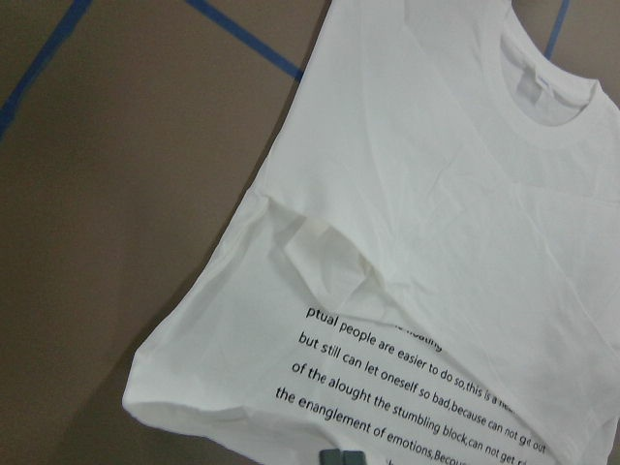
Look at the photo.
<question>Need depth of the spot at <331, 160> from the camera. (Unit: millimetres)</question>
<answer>roughly 384 millimeters</answer>
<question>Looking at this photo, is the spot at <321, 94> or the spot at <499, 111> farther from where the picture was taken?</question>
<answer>the spot at <499, 111></answer>
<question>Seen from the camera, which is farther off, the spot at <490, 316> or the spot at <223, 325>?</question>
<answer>the spot at <490, 316></answer>
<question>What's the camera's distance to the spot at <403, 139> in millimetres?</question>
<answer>roughly 412 millimeters</answer>
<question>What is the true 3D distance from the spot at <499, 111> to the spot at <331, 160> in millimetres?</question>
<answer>roughly 205 millimeters</answer>
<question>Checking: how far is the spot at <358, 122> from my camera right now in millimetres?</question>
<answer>roughly 397 millimeters</answer>
